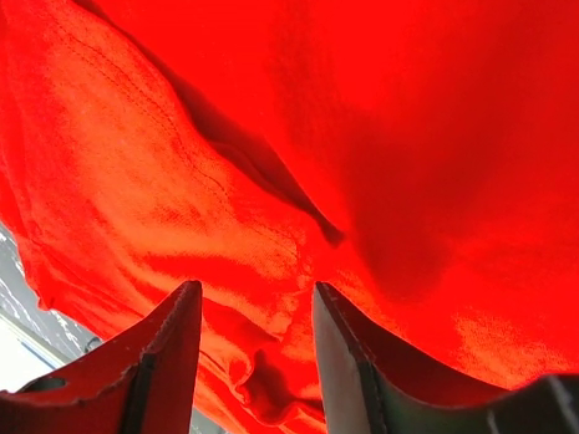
The spot at (167,228) to the red t-shirt seen at (418,110), how far?
Answer:
approx. 13 centimeters
How far back is the spot at (319,403) relative to the red t-shirt seen at (418,110), as seen by the camera?
Answer:
approx. 12 centimeters
Between the spot at (168,223) and the spot at (338,62), which is at greater depth?
Answer:
the spot at (168,223)
Let me know whether the spot at (279,103) is farther from the camera than 9.2 centimeters. Write 1 for yes and 0 for no.
Answer:
1
So how far away from us is the spot at (213,229) in this picture?
Answer:
approx. 19 centimeters
